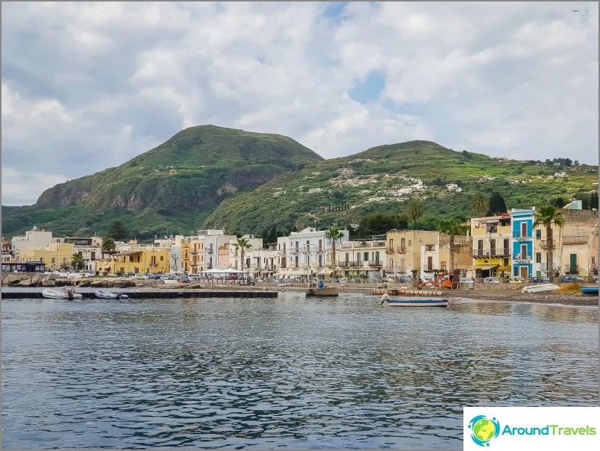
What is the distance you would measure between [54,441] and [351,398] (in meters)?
9.33

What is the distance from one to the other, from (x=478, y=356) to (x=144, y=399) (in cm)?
1654

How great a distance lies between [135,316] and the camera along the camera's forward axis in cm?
5878

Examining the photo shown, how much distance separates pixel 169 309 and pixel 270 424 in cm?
5289

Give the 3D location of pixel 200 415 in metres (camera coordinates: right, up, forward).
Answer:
(-2.92, -5.56, 19.70)

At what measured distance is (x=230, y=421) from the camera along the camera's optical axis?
62.5 ft

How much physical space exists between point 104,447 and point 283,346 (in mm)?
19788

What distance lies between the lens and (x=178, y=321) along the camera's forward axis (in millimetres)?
53594

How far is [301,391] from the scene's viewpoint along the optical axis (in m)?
23.2

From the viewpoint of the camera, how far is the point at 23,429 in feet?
60.6

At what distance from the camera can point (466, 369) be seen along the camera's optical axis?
27.5 m

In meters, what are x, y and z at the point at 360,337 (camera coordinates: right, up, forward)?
(3.62, -6.72, 40.50)

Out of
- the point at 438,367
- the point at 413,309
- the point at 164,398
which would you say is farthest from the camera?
the point at 413,309

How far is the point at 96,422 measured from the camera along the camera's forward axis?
748 inches

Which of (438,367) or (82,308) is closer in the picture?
(438,367)

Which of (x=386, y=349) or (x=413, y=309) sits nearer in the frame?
(x=386, y=349)

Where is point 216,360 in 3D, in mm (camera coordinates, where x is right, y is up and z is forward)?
(-3804, -6159, 30750)

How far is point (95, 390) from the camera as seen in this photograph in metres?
23.3

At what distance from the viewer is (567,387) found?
23.3 meters

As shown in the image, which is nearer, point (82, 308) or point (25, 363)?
point (25, 363)

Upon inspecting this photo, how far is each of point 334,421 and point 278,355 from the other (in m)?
13.4

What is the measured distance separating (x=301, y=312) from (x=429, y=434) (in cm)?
4601

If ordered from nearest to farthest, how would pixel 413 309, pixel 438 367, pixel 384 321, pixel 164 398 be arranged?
pixel 164 398, pixel 438 367, pixel 384 321, pixel 413 309
